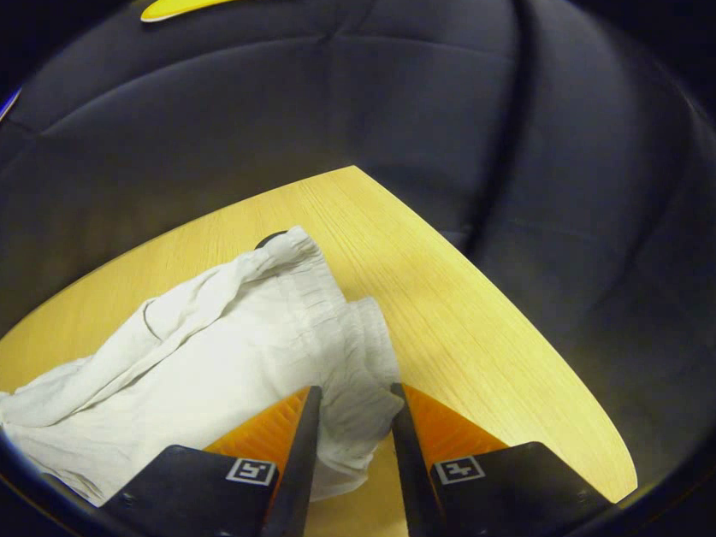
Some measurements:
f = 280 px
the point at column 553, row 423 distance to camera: 11.0 centimeters
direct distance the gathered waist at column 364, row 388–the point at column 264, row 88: 30.2 centimeters
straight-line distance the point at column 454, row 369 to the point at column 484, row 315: 5.4 centimeters
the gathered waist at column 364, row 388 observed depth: 13.5 centimeters
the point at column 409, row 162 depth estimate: 37.1 centimeters
